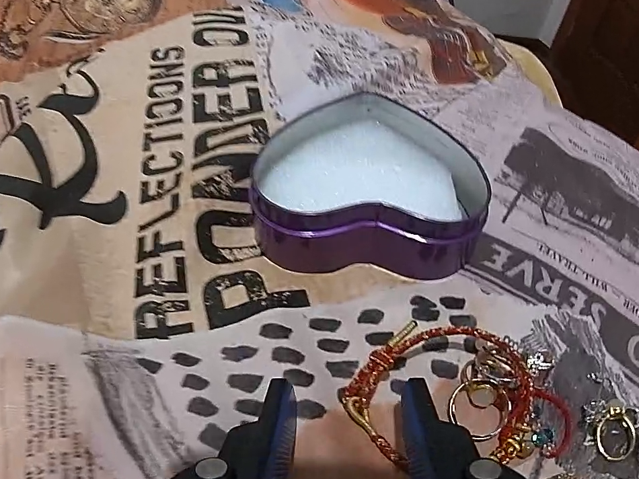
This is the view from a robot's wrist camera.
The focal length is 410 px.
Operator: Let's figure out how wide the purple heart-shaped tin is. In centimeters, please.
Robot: About 10.0 centimeters.
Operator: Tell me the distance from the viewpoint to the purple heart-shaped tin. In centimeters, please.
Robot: About 16.3 centimeters.
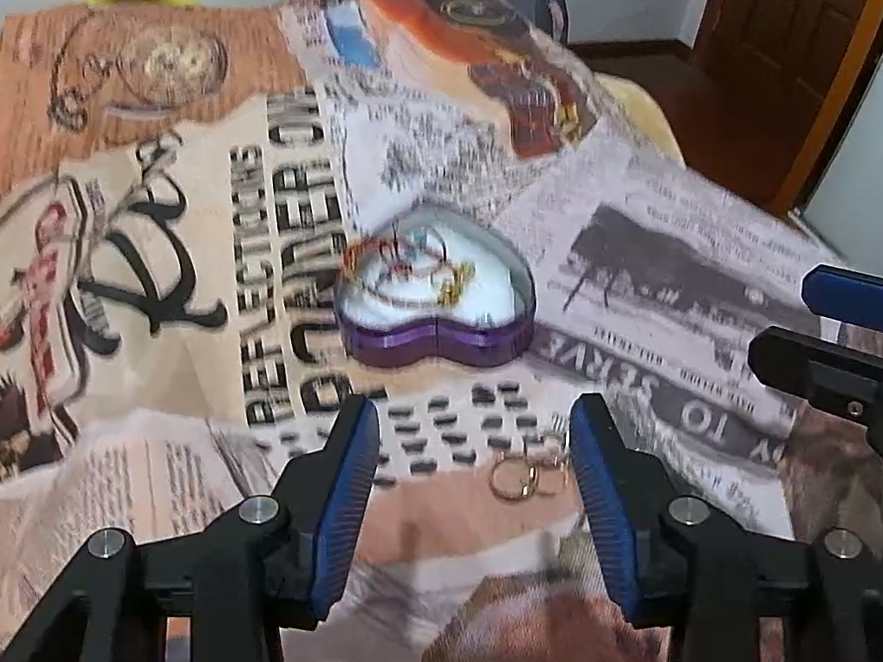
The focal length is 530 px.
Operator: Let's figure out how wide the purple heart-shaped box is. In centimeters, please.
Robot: About 10.1 centimeters.
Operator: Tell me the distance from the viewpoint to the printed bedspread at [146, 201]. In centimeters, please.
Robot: About 29.6 centimeters.
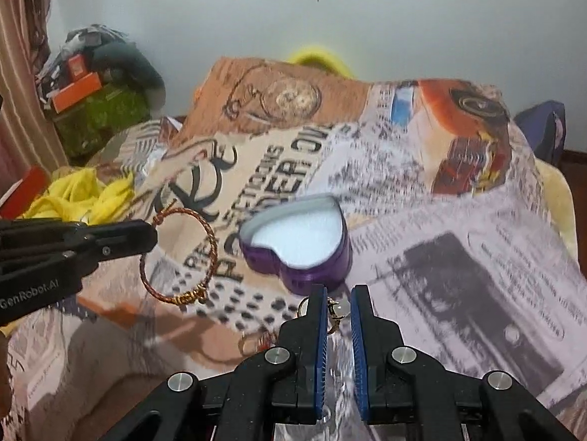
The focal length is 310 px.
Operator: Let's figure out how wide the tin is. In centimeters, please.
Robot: About 9.6 centimeters.
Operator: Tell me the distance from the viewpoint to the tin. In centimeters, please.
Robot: About 23.5 centimeters.
